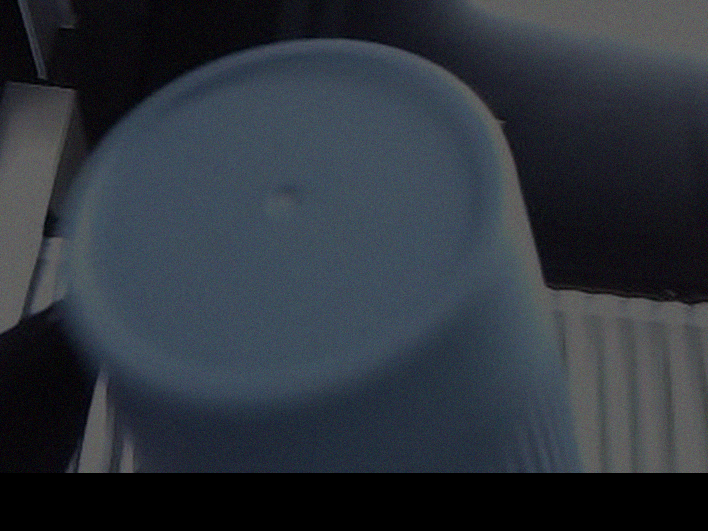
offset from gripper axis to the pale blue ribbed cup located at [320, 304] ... left 0.9 cm, then up 2.2 cm
